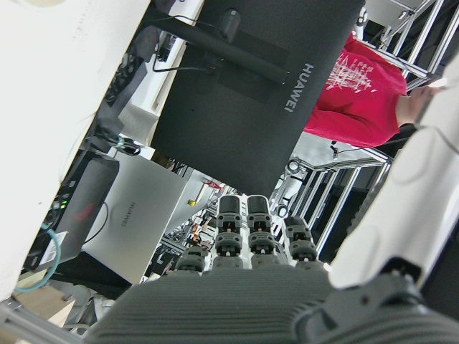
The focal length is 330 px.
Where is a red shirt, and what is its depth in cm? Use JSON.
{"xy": [354, 110], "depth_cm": 127.7}
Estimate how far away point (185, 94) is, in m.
0.743
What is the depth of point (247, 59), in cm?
63.4
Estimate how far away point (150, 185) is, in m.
0.851
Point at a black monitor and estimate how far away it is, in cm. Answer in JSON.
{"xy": [234, 116], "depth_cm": 72.5}
